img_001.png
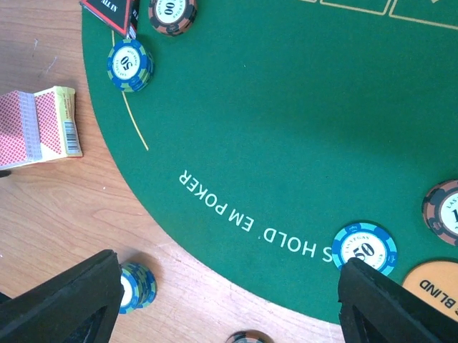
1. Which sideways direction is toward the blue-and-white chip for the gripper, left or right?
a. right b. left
a. right
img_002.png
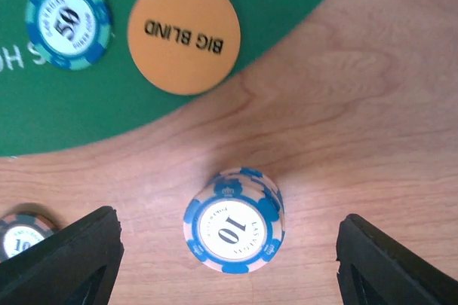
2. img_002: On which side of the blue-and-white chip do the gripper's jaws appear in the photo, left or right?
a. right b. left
a. right
